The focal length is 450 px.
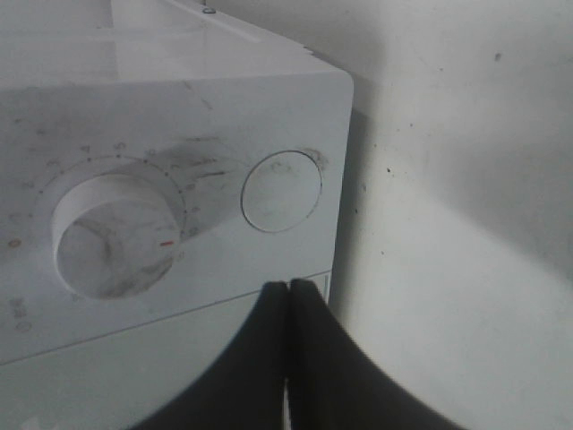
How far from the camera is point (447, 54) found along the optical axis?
15.1cm

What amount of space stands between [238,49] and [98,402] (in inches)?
6.09

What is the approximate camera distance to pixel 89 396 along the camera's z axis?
0.178 m

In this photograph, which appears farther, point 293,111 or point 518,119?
point 293,111

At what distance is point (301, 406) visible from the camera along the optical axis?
8.8 centimetres

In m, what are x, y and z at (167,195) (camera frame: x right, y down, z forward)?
(-0.041, -0.001, 0.153)

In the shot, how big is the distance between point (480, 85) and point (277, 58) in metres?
0.077

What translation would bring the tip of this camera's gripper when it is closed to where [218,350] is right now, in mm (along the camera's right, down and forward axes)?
(-30, 37, 80)

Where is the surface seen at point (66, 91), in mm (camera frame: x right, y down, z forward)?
(-62, -30, 127)

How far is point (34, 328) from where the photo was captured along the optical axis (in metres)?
0.153

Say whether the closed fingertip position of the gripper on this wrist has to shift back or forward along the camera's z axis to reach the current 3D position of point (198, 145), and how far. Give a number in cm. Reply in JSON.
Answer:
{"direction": "forward", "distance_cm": 3.1}

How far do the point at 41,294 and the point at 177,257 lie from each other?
4.5cm

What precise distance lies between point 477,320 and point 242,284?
91 mm

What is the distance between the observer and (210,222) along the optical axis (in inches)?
6.56

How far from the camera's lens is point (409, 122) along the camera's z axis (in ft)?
0.565

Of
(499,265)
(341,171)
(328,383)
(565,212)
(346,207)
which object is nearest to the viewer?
(328,383)

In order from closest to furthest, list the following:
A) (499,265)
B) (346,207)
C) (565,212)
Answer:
1. (565,212)
2. (499,265)
3. (346,207)

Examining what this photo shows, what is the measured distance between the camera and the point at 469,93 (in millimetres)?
145

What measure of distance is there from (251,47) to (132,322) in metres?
0.123

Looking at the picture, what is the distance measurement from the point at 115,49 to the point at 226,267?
93 millimetres

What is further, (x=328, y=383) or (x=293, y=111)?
(x=293, y=111)

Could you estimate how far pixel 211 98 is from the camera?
5.78 inches

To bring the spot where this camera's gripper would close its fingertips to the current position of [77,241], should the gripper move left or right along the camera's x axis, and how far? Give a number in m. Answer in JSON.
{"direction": "left", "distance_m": 0.060}

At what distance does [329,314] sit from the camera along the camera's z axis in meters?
0.097

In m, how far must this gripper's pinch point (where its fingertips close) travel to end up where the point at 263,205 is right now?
0.062

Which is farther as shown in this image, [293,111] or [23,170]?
[293,111]

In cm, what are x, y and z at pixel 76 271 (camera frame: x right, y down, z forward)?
(-6.2, 2.2, 13.3)
